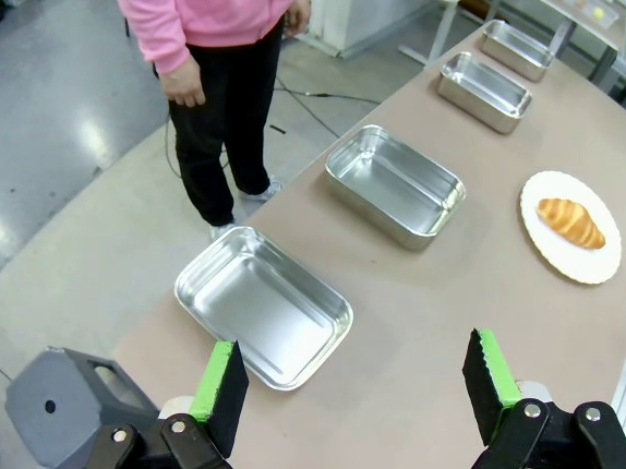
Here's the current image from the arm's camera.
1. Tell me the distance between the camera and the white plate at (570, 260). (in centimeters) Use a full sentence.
The camera is separated from the white plate at (570, 260) by 54.2 centimetres.
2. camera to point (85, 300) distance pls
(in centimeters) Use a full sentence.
Measured from the camera, point (85, 300) is 137.4 centimetres away.
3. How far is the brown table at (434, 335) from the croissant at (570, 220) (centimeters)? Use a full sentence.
The distance separating the brown table at (434, 335) and the croissant at (570, 220) is roughly 31.0 centimetres.
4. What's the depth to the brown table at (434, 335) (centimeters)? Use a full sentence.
From the look of it, the brown table at (434, 335) is 47.8 centimetres from the camera.
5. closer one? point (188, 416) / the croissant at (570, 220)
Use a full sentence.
Point (188, 416) and the croissant at (570, 220) differ in depth, and the closer of them is point (188, 416).
